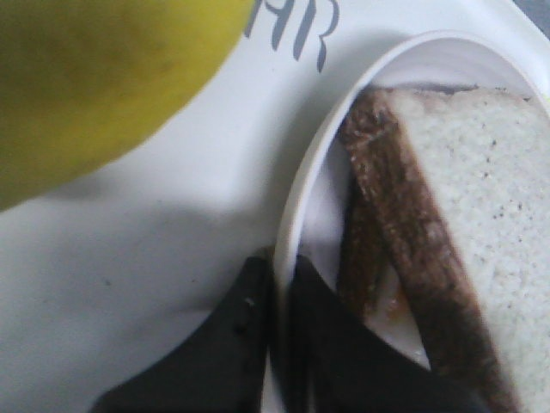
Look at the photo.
Question: Distance of the surface at column 485, row 145 from the lens (cm)?
Answer: around 14.2 centimetres

Question: Distance of the surface at column 508, row 261 from the lens (cm)?
Answer: around 13.2 centimetres

Question: Distance of the surface at column 152, row 206 from the lens (cm)?
Answer: around 11.4 centimetres

Question: Distance of the surface at column 89, row 337 from the lens (cm)?
Answer: around 10.2 centimetres

